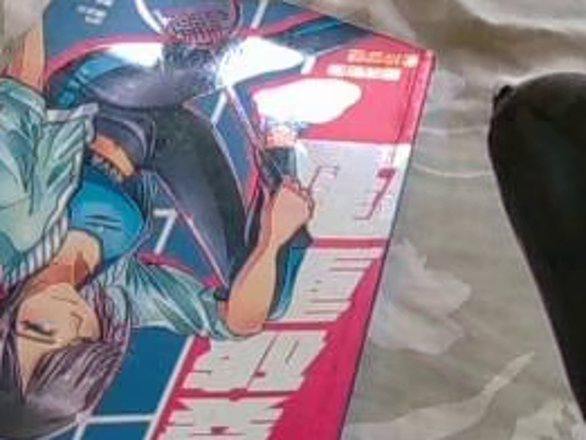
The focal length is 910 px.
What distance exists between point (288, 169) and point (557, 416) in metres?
0.112

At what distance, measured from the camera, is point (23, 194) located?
27.1cm

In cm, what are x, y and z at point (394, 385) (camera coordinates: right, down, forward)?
(2.9, 4.8, 27.0)

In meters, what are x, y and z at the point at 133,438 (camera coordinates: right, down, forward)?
(-0.043, 0.058, 0.241)

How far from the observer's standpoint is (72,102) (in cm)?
29.4

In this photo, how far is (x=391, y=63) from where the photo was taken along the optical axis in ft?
1.107

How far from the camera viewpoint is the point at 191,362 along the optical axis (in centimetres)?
25.6

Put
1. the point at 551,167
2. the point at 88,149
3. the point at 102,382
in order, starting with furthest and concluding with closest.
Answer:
the point at 88,149 > the point at 102,382 > the point at 551,167

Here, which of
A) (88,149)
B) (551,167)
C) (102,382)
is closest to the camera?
(551,167)

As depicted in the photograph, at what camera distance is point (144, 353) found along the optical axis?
10.01 inches

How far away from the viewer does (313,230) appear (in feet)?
0.950

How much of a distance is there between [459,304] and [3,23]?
193 millimetres

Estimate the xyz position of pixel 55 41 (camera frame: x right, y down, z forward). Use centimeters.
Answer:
(-8.4, -6.3, 30.5)

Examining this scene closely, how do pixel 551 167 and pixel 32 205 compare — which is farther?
pixel 32 205

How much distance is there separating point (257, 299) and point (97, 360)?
5.1 centimetres

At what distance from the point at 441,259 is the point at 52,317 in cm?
12.5

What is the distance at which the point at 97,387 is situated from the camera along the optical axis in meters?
0.246

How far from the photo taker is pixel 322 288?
0.279 metres

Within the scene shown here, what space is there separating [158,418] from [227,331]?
1.33 inches

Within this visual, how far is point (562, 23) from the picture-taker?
0.370 meters

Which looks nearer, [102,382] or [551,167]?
[551,167]

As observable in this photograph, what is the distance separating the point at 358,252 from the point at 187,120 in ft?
0.240
